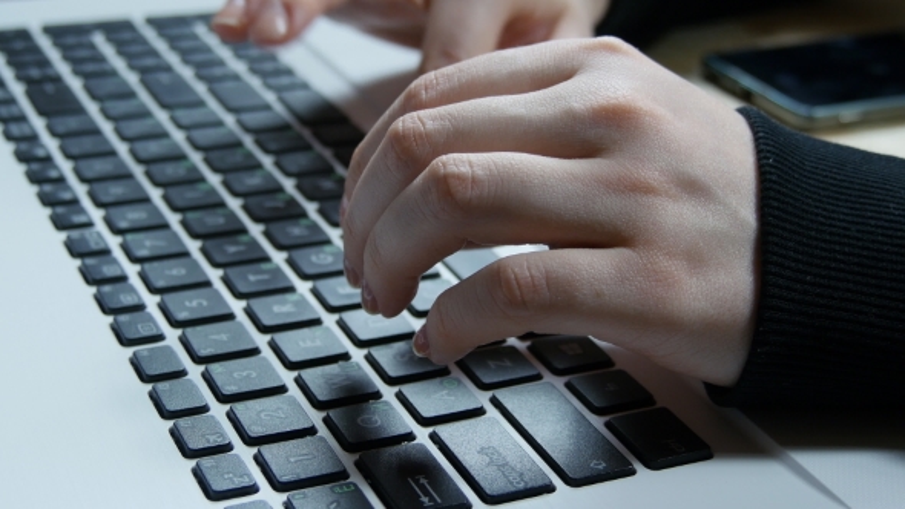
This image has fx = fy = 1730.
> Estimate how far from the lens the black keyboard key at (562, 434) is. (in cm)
37.6
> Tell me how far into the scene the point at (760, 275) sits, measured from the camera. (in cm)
39.5
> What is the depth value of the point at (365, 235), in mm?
416
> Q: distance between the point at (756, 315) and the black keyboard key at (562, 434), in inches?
2.2
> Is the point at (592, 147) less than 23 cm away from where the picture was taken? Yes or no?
No
